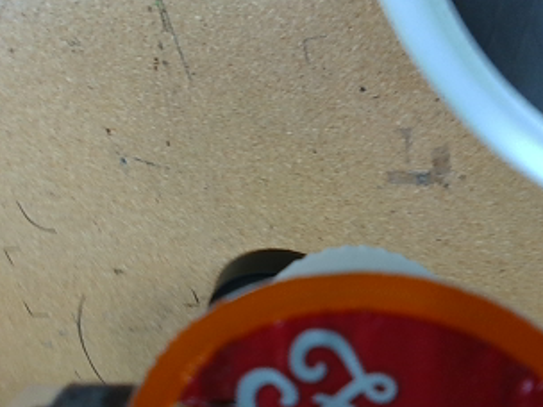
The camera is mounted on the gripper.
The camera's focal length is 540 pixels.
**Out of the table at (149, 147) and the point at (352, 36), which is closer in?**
point at (352, 36)

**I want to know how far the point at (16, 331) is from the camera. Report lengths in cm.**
57.3

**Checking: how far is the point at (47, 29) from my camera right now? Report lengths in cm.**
38.1

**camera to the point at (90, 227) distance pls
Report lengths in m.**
0.478

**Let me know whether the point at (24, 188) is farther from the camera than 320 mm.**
Yes.

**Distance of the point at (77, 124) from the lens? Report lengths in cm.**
42.0

